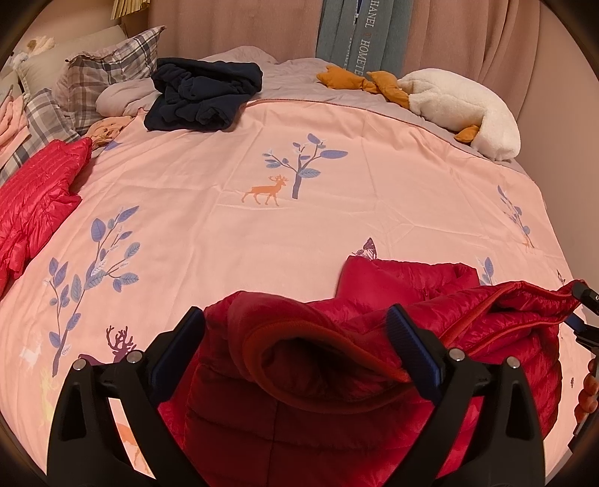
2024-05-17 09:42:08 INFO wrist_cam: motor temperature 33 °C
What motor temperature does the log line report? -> The log reports a motor temperature of 33 °C.
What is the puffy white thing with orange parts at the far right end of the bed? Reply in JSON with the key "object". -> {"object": "plush toy"}
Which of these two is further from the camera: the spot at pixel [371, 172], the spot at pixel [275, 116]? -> spot at pixel [275, 116]
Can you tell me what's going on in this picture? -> A gripper's dark jaws reach over a quilted red garment on a bed with a pink patterned cover, with pillows, folded clothing and a plush toy further back.
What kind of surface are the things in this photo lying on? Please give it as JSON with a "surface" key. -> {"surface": "bed"}
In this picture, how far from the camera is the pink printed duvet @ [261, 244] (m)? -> 0.281
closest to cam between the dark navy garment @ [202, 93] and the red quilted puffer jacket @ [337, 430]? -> red quilted puffer jacket
